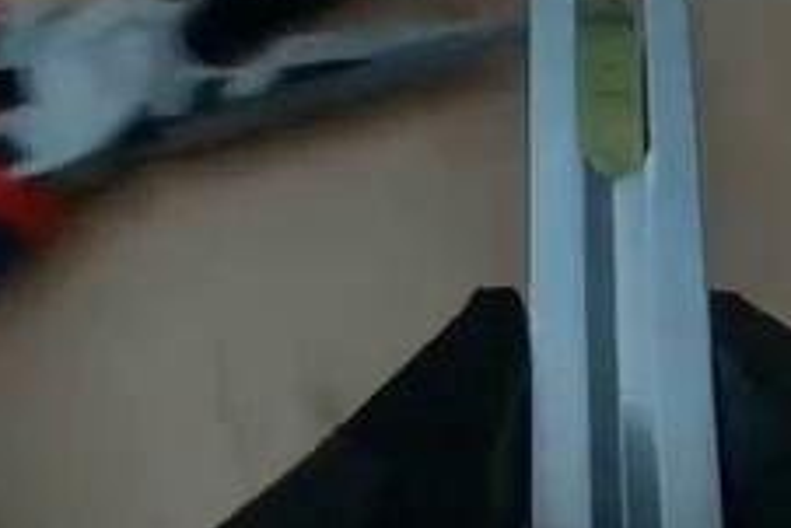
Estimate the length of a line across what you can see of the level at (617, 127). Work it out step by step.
Actual size ≈ 1.4 cm
Endpoints: (531, 129), (692, 126)
Size in pixels = √((692 − 531)² + (129 − 126)²) = 161 px
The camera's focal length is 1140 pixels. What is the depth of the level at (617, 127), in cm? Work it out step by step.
Distance = focal length × actual size ÷ size in pixels = 1140 × 1.4 ÷ 161 = 9.9 cm
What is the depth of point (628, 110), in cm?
10.2
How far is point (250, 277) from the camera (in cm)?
17.3
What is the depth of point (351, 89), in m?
0.176
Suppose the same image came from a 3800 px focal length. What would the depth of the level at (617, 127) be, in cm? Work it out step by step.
Distance = focal length × actual size ÷ size in pixels = 3800 × 1.4 ÷ 161 = 33.0 cm
